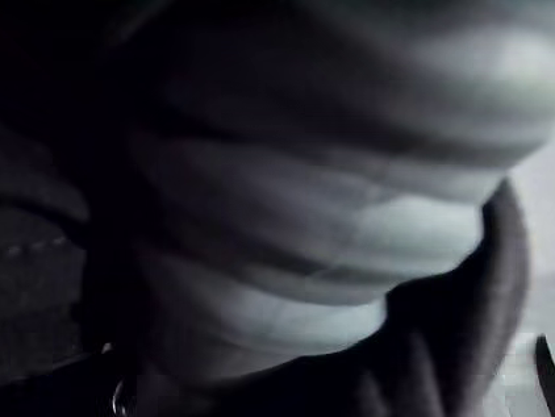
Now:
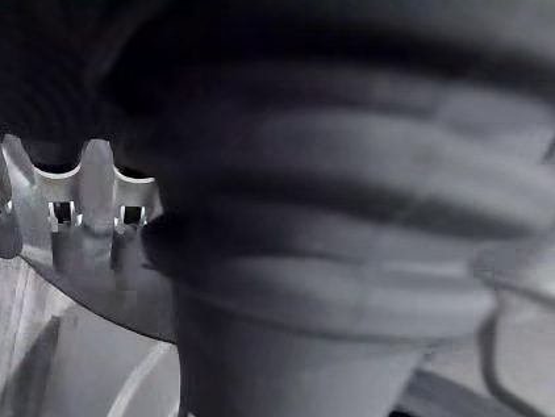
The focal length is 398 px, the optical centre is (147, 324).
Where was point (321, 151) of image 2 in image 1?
moved
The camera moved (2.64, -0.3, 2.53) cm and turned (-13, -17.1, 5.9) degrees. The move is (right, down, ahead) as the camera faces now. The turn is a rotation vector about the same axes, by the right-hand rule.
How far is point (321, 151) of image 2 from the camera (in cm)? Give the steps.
Same point in image 1: it moved, so can't triangulate
Estimated depth: about 4.8 cm
